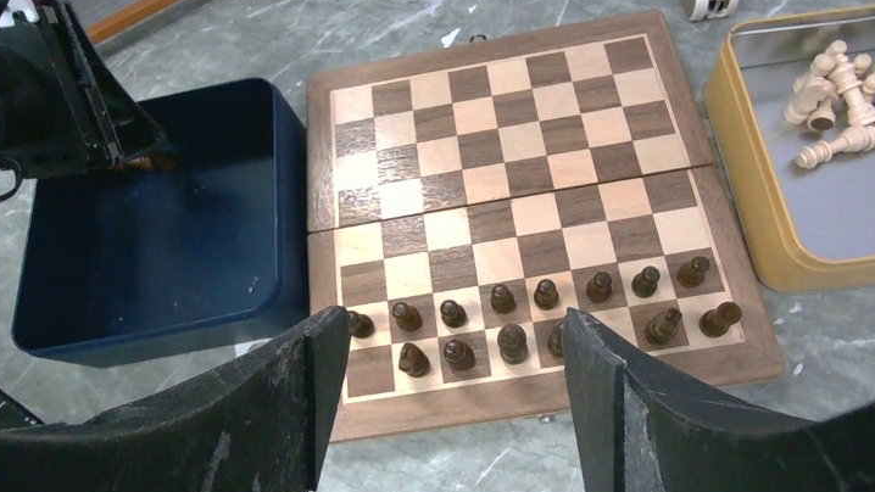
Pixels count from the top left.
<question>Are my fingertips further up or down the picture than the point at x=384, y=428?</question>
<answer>Up</answer>
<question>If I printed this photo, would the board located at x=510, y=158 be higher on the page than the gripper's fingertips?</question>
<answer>Yes</answer>
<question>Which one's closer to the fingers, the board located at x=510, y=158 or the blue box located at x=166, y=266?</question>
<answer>The board</answer>
